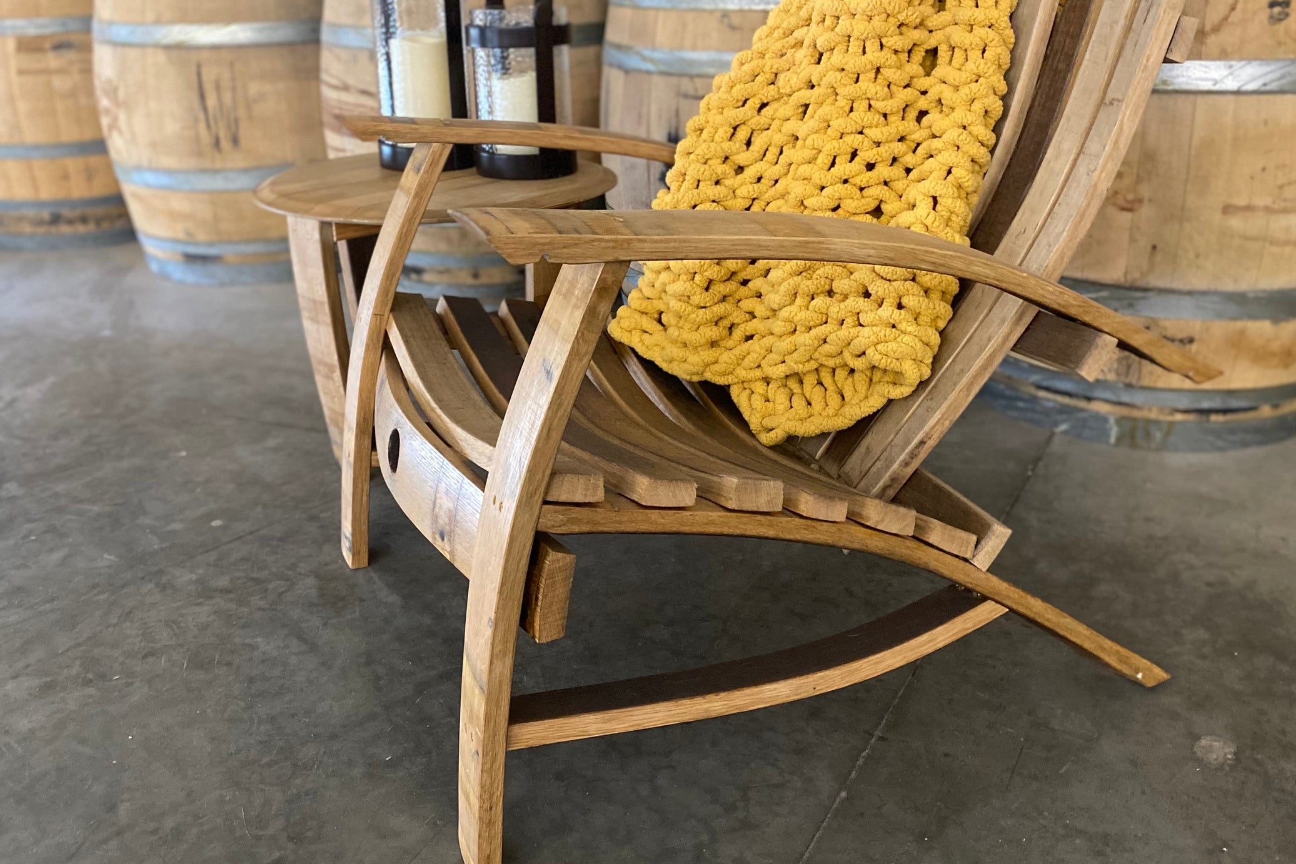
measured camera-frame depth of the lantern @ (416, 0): 2.59 metres
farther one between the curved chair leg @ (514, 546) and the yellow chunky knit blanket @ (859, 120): the yellow chunky knit blanket
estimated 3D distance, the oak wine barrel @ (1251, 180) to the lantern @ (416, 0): 1.23 metres
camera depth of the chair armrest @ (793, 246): 1.67 metres
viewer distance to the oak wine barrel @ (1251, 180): 2.53 metres
